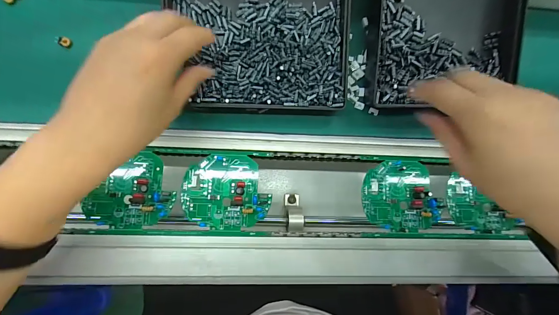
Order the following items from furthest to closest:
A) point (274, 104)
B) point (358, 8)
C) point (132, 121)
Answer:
point (358, 8), point (274, 104), point (132, 121)

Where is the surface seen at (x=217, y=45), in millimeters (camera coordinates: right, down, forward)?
(-67, -121, 314)

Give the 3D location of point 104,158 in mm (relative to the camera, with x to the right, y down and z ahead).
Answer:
(-126, 1, 209)

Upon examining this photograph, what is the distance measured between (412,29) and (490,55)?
0.325 feet

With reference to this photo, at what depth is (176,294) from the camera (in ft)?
1.569

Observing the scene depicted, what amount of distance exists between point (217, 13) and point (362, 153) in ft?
0.741

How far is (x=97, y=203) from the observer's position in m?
0.311

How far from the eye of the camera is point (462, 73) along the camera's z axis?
219 mm

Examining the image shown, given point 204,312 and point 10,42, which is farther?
point 204,312

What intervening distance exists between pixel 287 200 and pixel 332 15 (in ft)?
0.825

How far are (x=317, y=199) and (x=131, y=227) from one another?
9.85 inches

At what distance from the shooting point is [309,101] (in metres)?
0.315

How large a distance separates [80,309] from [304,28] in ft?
3.042

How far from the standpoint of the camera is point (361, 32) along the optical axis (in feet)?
1.165

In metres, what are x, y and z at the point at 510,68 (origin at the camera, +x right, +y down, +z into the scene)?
(0.258, -0.100, 0.324)

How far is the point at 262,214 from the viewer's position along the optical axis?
32.5 cm

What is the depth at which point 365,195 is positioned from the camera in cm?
34.2

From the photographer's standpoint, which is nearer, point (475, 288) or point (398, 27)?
point (398, 27)

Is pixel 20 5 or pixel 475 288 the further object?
pixel 475 288

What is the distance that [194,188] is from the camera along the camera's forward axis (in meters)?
0.324

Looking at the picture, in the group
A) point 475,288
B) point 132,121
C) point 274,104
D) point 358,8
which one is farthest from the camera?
point 475,288

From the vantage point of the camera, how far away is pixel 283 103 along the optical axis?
1.024 ft

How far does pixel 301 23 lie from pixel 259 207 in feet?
0.685
